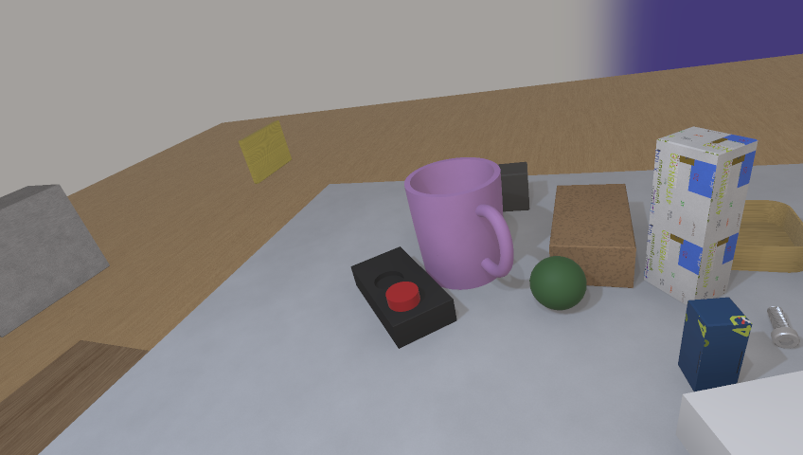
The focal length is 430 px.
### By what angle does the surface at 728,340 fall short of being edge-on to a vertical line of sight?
about 0 deg

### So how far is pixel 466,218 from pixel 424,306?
about 7.4 centimetres

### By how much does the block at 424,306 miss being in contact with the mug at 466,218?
about 0.7 centimetres

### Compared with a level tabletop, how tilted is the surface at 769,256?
about 90 deg

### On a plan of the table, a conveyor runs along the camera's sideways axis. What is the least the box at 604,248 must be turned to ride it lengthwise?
about 70 deg

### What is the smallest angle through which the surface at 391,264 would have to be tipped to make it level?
about 0 deg

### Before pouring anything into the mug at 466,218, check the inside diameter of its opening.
about 6.9 centimetres

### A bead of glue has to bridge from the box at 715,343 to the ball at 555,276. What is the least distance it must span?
about 6.6 centimetres

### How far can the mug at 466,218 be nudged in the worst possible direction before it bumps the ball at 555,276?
about 1.5 centimetres

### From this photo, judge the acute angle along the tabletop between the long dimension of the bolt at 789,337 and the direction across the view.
about 65 deg

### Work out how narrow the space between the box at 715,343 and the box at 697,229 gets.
about 4.8 centimetres

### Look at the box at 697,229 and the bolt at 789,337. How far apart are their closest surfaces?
about 2.7 centimetres

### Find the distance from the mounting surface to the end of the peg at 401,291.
about 0.9 centimetres

